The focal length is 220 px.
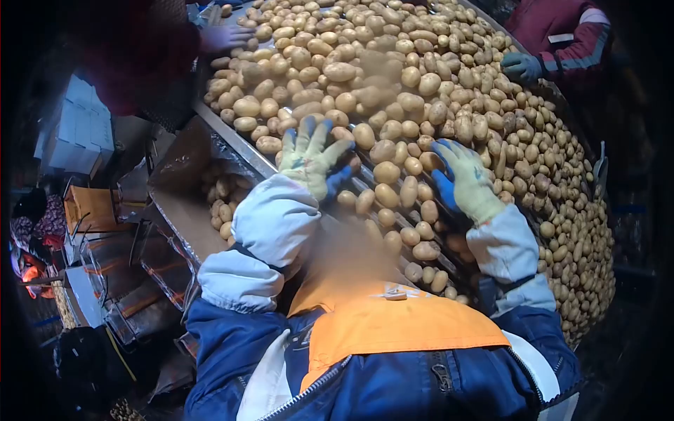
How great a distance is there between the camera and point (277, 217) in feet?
0.94

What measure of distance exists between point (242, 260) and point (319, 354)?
17.2 cm

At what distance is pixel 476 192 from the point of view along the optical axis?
0.30m

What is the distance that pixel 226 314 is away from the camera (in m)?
0.22

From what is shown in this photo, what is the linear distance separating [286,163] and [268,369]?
1.042 feet

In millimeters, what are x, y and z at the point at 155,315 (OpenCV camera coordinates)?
(-940, 564, 698)

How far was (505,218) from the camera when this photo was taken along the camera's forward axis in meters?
0.26

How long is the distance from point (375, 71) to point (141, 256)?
96.3cm

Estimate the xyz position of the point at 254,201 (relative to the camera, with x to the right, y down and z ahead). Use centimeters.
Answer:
(-12.2, -0.8, 30.1)

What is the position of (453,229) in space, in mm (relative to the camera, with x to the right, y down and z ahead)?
(253, 49, 424)

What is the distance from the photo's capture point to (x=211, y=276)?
25.3cm

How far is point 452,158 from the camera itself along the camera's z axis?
0.34 m

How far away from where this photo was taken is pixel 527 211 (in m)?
0.45

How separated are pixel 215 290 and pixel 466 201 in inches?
15.83

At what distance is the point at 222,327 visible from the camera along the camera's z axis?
19.7 centimetres

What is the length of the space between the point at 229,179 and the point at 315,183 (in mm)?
426

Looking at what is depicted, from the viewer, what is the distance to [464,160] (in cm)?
32.6
